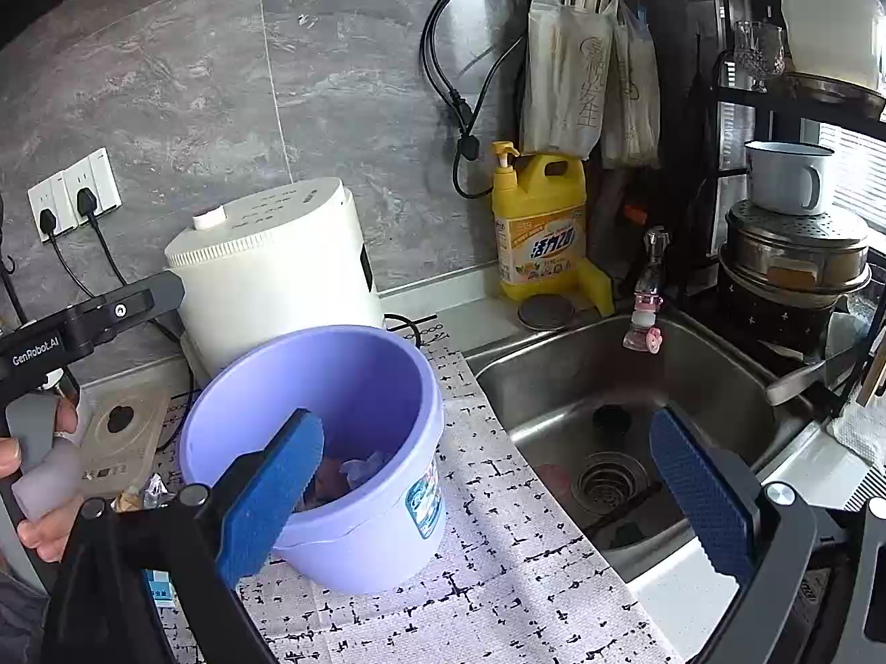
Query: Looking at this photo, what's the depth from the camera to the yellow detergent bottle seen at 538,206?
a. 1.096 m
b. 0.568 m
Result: b
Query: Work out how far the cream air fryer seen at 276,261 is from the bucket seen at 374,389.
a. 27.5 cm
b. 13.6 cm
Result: b
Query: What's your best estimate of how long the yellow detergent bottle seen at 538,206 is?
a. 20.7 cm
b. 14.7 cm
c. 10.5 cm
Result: a
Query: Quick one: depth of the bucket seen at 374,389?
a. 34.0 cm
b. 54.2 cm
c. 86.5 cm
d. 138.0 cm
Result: a
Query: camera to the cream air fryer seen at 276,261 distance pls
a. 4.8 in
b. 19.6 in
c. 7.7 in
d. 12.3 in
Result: d
